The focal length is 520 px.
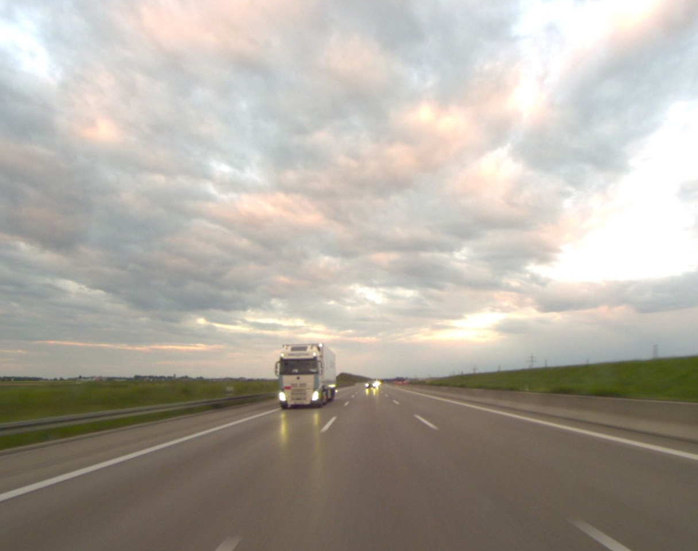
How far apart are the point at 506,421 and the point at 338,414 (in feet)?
29.1

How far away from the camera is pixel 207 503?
6891 millimetres

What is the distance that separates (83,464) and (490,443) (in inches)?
368

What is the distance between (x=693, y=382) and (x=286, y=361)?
38146 millimetres

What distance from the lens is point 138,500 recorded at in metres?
7.19

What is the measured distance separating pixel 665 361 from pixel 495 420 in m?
48.4

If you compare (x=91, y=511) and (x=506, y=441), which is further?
(x=506, y=441)

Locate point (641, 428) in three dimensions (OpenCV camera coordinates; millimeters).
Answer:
(7410, 3820, 12550)

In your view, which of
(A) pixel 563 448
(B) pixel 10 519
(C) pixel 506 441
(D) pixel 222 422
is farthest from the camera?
(D) pixel 222 422

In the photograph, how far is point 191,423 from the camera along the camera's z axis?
21383mm

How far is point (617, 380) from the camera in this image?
60234 millimetres

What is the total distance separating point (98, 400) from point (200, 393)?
43.9ft

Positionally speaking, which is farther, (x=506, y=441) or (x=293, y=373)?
(x=293, y=373)

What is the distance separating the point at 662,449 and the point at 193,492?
9468 mm

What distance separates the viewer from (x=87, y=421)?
15.8 m

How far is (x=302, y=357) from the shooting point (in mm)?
30624

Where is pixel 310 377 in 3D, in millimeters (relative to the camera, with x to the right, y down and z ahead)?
(-2297, 6045, 30239)

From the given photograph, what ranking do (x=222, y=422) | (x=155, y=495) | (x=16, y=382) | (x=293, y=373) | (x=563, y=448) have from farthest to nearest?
(x=293, y=373), (x=222, y=422), (x=16, y=382), (x=563, y=448), (x=155, y=495)

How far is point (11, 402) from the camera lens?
17533 millimetres

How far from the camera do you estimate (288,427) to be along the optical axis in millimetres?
18316

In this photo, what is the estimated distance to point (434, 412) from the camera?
2382cm

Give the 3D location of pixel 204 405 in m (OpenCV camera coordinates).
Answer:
(-7.69, 6.91, 27.12)

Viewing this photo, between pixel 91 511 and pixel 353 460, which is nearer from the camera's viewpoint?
pixel 91 511
